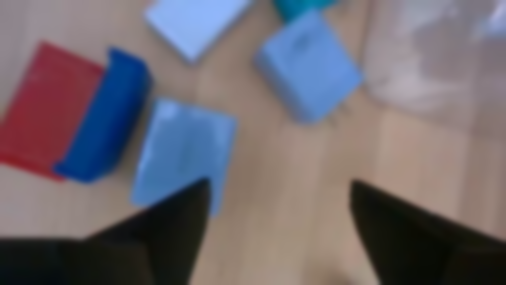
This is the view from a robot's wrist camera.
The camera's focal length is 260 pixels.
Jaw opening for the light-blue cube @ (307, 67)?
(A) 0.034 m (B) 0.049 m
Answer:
(B) 0.049 m
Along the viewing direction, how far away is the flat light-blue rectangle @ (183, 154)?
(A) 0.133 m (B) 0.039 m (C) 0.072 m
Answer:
(A) 0.133 m
